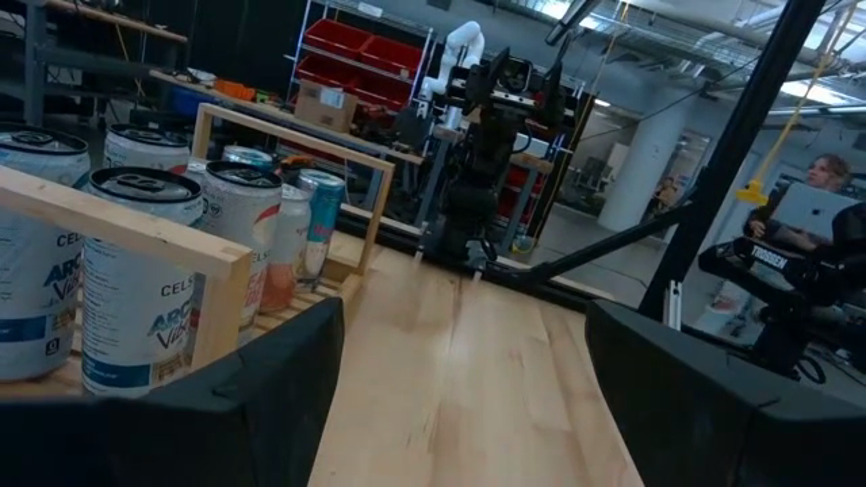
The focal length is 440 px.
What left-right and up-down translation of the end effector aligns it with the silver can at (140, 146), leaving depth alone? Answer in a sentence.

Shift 229 millimeters left and 16 millimeters up.

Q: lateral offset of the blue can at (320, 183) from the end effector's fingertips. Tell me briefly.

138 millimeters left, roughly.

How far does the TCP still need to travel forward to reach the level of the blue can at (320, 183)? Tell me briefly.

Around 374 millimeters to go.

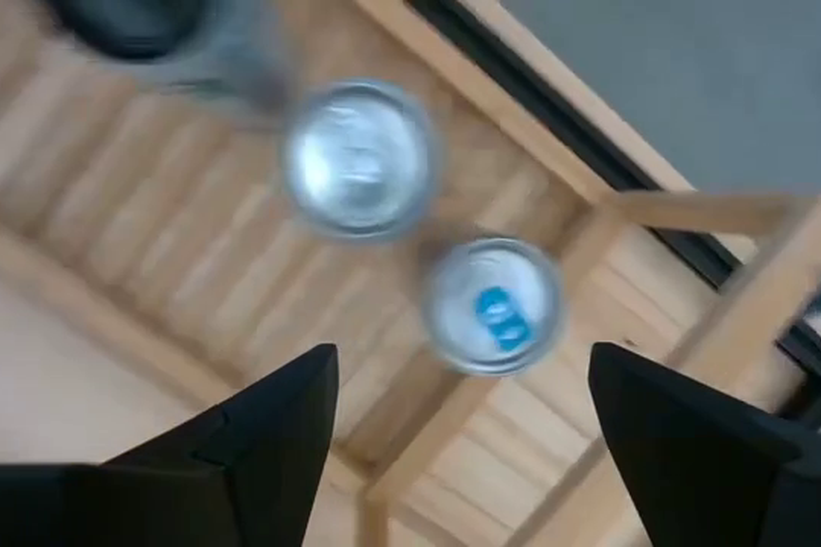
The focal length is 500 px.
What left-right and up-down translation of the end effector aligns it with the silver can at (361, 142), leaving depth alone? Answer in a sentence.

Shift 33 millimeters left and 39 millimeters up.

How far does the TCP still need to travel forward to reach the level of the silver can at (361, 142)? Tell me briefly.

Around 87 millimeters to go.

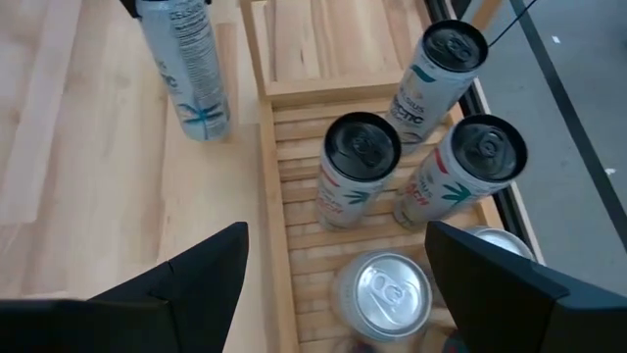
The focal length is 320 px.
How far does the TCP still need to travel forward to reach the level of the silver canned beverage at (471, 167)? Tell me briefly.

Around 118 millimeters to go.

